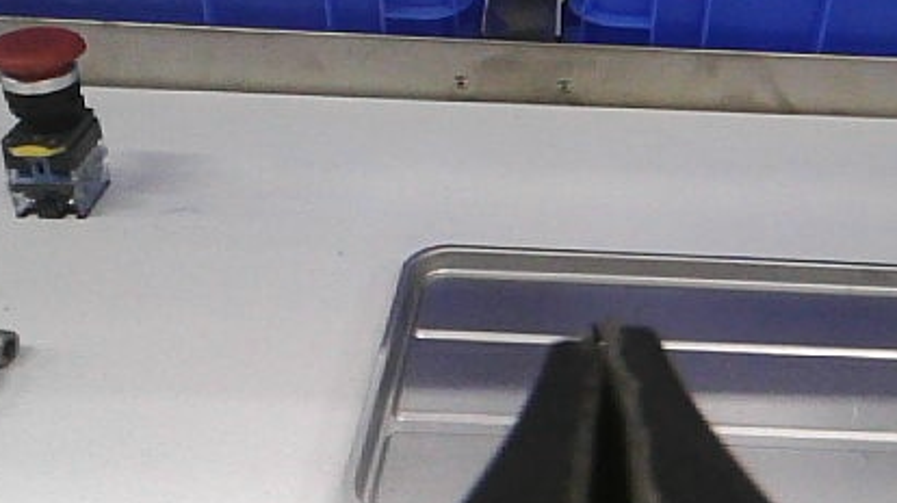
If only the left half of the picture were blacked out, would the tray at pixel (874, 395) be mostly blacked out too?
no
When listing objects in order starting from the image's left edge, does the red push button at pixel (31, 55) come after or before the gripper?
before
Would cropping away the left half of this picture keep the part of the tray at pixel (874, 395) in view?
yes
